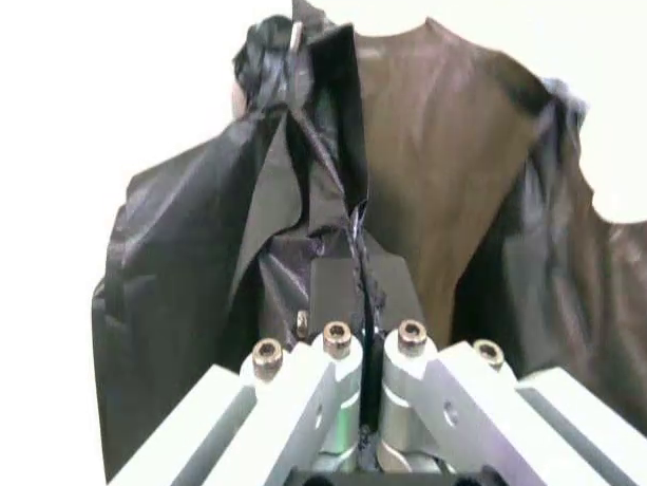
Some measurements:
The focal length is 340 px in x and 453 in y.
[request] How far back from the lens is pixel [120, 42] in centimetres?
[reply] 24.3 centimetres
[request] How far back from the lens is pixel [116, 452] in centimetres?
[reply] 29.1 centimetres
[request] How far back from the lens is pixel [195, 109] in centimetres?
[reply] 27.9 centimetres
[request] How far back from the lens is pixel [176, 266] in centimetres?
[reply] 25.9 centimetres
